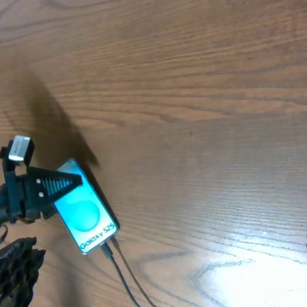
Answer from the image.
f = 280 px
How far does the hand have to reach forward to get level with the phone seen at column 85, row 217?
28.3 centimeters

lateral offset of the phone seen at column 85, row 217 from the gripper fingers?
left: 12.6 centimeters

